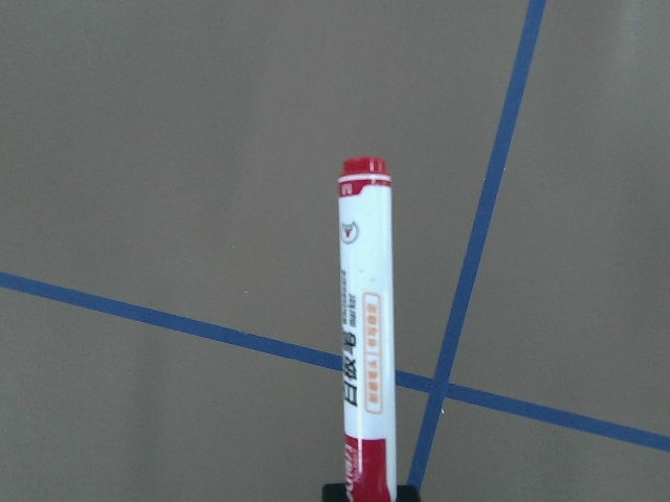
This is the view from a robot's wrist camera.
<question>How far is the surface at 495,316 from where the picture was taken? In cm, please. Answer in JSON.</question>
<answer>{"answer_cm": 31.9}</answer>
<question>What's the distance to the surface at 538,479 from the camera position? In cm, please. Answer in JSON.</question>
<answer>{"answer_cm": 32.4}</answer>
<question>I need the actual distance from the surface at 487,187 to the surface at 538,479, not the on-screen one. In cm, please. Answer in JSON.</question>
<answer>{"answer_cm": 19.8}</answer>
